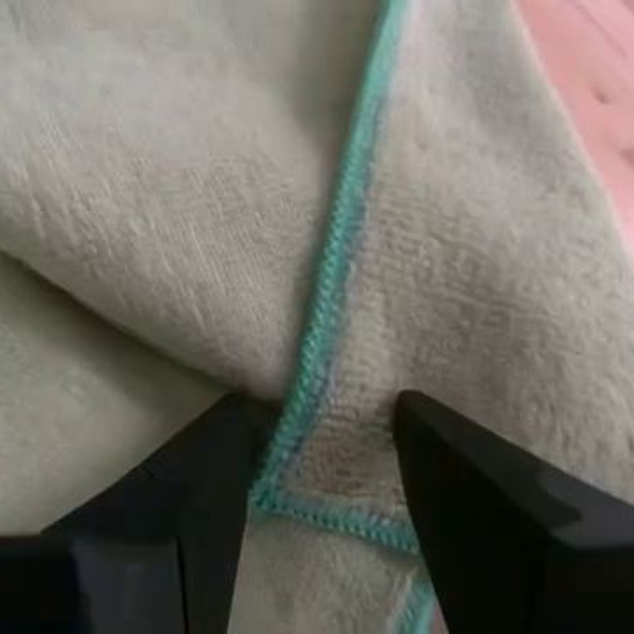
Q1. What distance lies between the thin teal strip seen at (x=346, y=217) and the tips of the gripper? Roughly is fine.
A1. 4 centimetres.

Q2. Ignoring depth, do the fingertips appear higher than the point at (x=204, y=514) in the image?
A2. Yes.

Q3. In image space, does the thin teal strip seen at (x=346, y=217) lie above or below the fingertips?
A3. Above.

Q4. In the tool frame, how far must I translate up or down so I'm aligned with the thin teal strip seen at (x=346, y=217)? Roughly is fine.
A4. Up: 3 centimetres.

